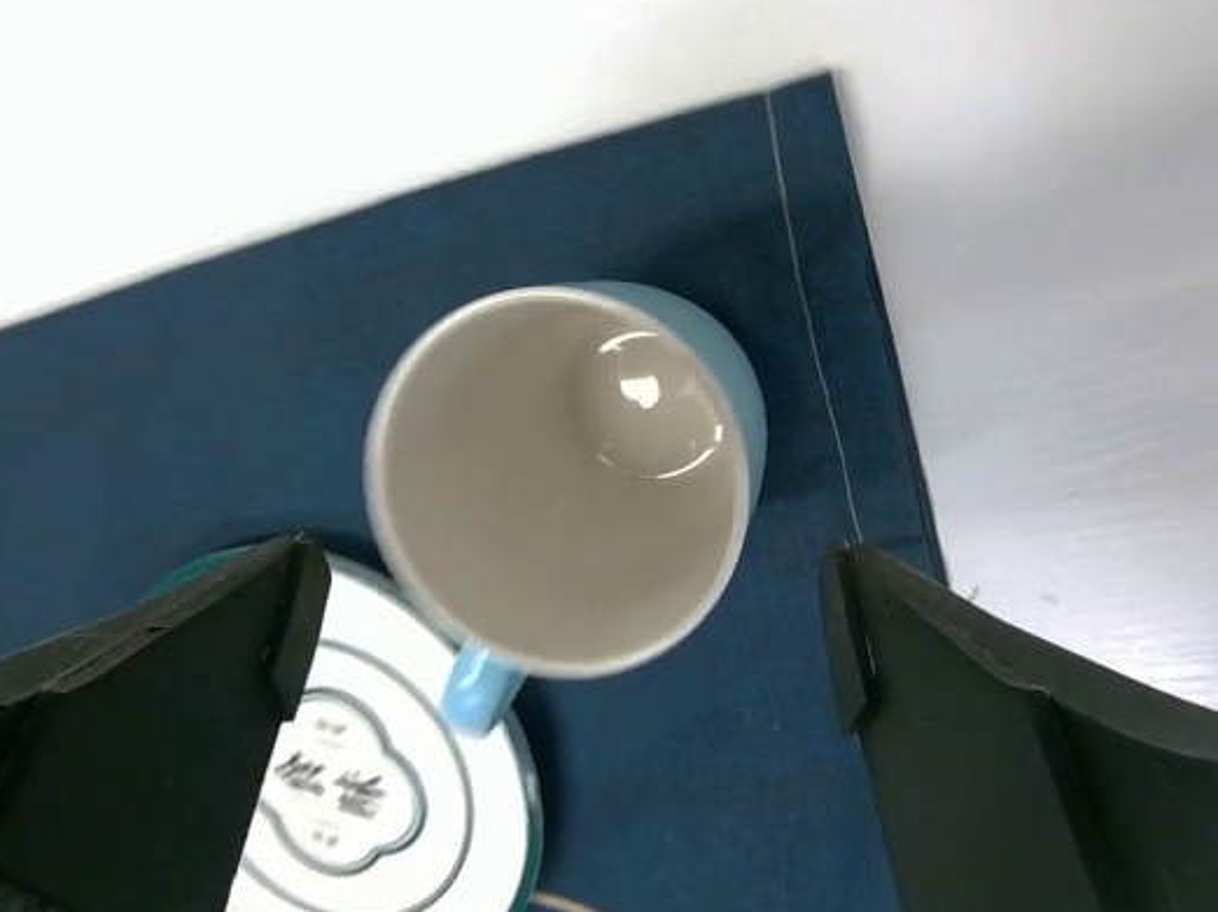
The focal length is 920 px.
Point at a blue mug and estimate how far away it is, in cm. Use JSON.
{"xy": [547, 474], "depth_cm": 25.5}
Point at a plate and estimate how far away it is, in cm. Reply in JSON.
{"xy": [362, 822], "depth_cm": 34.4}
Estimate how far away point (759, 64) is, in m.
0.256
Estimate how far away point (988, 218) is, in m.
0.249
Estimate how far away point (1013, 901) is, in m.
0.085
